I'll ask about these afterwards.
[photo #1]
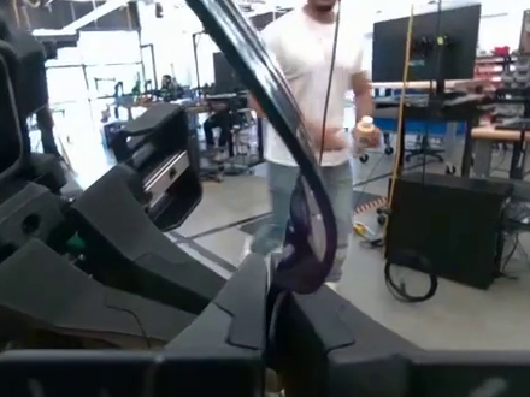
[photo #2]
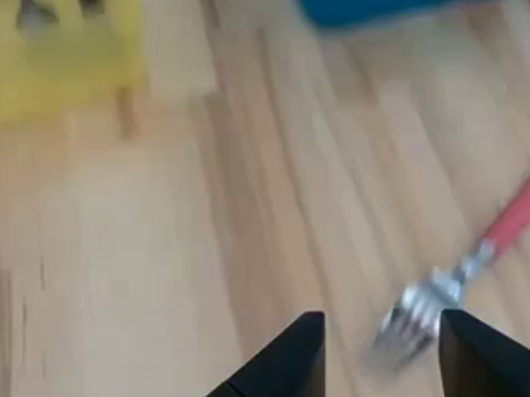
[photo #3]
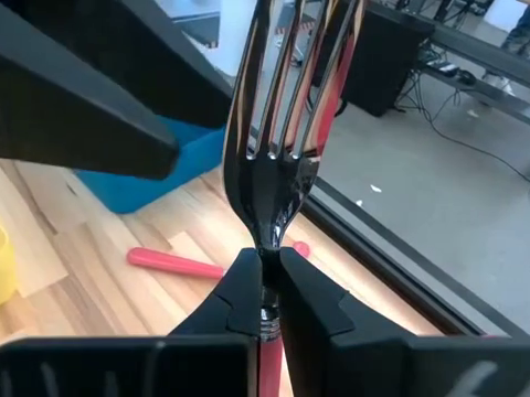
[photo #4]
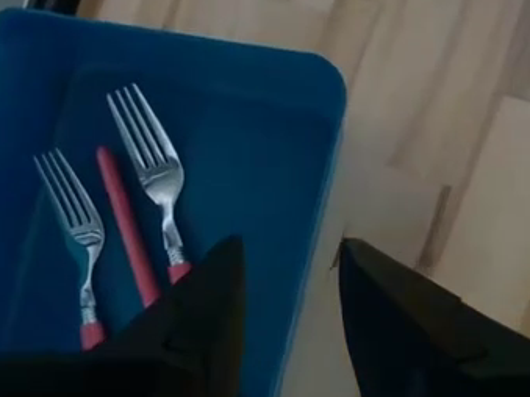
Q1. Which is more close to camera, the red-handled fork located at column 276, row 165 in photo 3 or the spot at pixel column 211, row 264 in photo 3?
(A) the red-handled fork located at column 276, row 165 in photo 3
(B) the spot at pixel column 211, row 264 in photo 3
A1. (A) the red-handled fork located at column 276, row 165 in photo 3

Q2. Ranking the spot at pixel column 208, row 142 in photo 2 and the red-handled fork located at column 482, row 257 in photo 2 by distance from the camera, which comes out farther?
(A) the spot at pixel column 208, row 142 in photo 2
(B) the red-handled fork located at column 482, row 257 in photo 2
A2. (A) the spot at pixel column 208, row 142 in photo 2

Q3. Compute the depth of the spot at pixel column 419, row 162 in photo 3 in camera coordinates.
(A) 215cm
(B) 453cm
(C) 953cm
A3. (A) 215cm

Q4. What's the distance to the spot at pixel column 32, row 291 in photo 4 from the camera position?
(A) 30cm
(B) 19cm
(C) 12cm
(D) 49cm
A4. (A) 30cm

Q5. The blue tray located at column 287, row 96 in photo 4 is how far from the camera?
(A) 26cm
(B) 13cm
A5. (A) 26cm

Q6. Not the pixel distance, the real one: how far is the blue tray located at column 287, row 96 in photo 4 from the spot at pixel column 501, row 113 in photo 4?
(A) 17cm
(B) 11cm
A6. (B) 11cm

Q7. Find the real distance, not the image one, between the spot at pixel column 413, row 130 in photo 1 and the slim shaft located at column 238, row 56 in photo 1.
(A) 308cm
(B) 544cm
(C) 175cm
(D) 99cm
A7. (A) 308cm

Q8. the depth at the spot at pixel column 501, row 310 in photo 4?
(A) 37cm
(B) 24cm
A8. (B) 24cm

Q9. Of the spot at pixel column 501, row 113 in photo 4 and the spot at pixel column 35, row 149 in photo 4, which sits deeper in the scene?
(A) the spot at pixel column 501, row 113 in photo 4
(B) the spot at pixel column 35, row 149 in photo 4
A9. (B) the spot at pixel column 35, row 149 in photo 4

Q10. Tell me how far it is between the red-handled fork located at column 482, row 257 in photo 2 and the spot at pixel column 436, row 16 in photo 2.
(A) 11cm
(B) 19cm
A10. (B) 19cm

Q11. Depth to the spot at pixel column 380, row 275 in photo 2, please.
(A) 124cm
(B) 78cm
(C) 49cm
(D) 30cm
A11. (D) 30cm

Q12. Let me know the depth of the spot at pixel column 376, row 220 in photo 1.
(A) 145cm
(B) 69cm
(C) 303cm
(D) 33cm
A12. (C) 303cm

